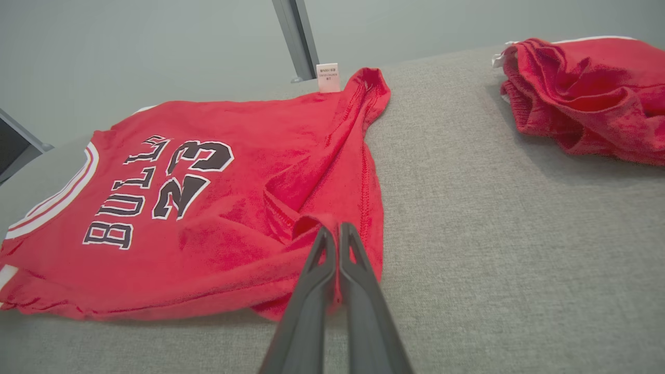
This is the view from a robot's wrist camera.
Given 50 centimeters, is the surface at (195,73) nearer the camera than that?

no

How far apart are the surface at (445,213) and the surface at (564,155) in real space, point to point, in cm?

10.6 centimeters

Based on this photo, what's the distance between the surface at (348,31) and the surface at (195,73), in cm?

42.5 centimeters

Report the depth value at the surface at (583,355). In cm, please.

11.6 centimeters

i need the depth for the surface at (445,213)
In cm, please.

17.5 centimeters

How far is the surface at (239,337) to the surface at (583,355), in cm?

18.4 centimeters

Order the surface at (505,178) and the surface at (348,31) by distance to the camera: which is closest?

the surface at (505,178)

